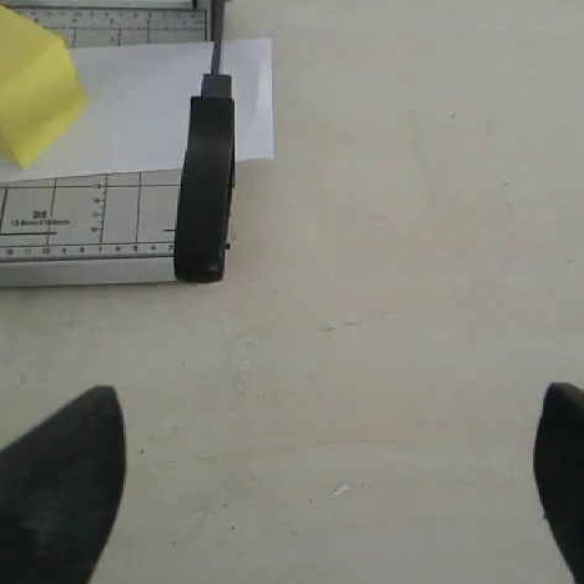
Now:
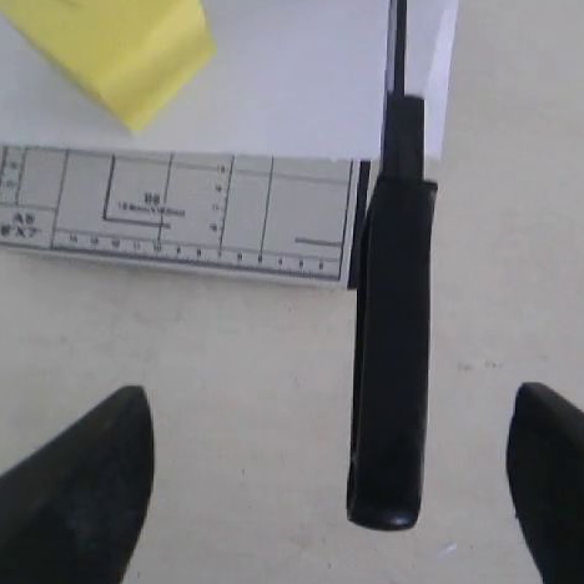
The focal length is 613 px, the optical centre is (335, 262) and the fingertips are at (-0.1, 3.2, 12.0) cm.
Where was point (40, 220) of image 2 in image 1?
out of view
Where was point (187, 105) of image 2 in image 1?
[67, 144]
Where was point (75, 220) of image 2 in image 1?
out of view
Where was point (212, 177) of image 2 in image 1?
[91, 192]
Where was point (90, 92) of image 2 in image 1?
out of view
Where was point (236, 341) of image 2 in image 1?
[124, 337]
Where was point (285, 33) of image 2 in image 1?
[142, 89]
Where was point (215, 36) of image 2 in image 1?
[87, 92]
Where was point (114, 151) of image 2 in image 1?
[7, 183]
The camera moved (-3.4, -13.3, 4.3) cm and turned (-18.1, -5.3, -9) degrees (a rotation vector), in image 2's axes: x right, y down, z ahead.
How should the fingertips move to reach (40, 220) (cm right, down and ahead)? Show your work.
Match in image 1: out of view, so can't triangulate
Depth by eye ≈ 30.0 cm
Right of the camera = (x - centre x) × depth / focal length = (40 - 335) × 30.0 / 613 = -14.4 cm
Down from the camera = (y - centre y) × depth / focal length = (220 - 262) × 30.0 / 613 = -2.1 cm
Offset = (right, down, depth) - fingertips = (-14.4, -2.1, 30.0) - (-0.1, 3.2, 12.0) = (-14.3, -5.3, 18.0) cm
Between the fingers? no
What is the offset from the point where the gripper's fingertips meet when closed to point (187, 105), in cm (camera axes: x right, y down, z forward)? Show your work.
Match in image 1: (67, 144)
Lens distortion: small
With the camera's turn undone = (67, 144) rotated by (18.1, 5.3, 9) degrees = (142, -111)
Disparity in y = -111 - 105 = -216 px
Pixels from centre = -111 - 262 = -373 px
Depth = (focal length × move down - pixels from centre × move ahead) / disparity = (613 × (-13.3) - (-373) × 4.3) / (-216) = (-8152.9 - (-1603.9)) / (-216) = -6549 / (-216) = 30.3 cm
Right of the camera = (x - centre x) × depth / focal length = (187 - 335) × 30.3 / 613 = -7.3 cm
Down from the camera = (y - centre y) × depth / focal length = (105 - 262) × 30.3 / 613 = -7.8 cm
Offset = (right, down, depth) - fingertips = (-7.3, -7.8, 30.3) - (-0.1, 3.2, 12.0) = (-7.2, -11.0, 18.3) cm
Between the fingers? no
